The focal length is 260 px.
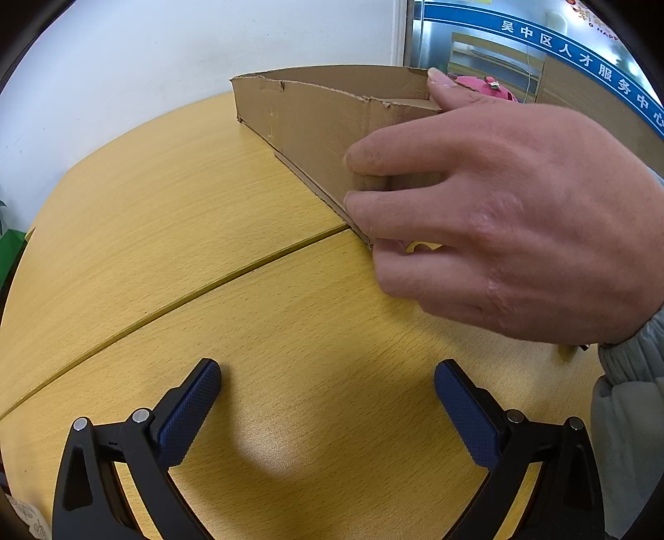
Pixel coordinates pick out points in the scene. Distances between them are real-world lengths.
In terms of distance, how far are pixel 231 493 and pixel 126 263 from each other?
179 mm

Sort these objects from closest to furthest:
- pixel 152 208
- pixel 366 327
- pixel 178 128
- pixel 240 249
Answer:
pixel 366 327 < pixel 240 249 < pixel 152 208 < pixel 178 128

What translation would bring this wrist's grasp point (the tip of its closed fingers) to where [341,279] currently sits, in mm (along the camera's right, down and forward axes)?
(8, -39, 16)

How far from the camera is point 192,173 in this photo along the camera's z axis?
0.776 ft

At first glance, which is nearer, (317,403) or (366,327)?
(317,403)

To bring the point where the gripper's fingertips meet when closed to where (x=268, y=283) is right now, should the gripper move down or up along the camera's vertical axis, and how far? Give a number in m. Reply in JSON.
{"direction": "up", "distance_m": 0.037}

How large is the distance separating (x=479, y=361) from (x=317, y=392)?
8.6cm

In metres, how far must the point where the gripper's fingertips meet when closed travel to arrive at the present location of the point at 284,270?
0.055

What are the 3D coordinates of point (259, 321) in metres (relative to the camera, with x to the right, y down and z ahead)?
(-0.036, 0.018, 0.131)

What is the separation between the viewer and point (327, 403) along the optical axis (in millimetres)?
106

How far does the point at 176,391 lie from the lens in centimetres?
7.8

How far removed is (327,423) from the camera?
0.100 m

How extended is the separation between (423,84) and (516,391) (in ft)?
1.949

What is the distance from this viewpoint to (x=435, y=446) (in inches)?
3.59

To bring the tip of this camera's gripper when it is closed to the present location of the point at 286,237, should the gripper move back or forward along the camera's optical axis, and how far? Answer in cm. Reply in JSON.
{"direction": "forward", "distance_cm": 3.7}

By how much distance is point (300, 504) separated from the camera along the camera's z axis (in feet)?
0.254

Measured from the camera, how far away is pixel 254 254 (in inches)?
6.25

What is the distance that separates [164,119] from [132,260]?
2.023ft

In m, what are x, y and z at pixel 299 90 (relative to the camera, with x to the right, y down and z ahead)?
(-0.019, -0.131, 0.133)

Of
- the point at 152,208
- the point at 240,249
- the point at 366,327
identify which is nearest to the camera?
the point at 366,327

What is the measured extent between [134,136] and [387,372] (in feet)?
2.455

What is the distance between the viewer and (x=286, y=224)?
0.576ft

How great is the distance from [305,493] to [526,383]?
0.128m

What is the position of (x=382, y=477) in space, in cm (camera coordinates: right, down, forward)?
(2.3, 8.0, 8.5)

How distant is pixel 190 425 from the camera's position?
7.5 centimetres

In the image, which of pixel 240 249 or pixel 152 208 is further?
pixel 152 208

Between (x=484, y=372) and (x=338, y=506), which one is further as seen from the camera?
(x=484, y=372)
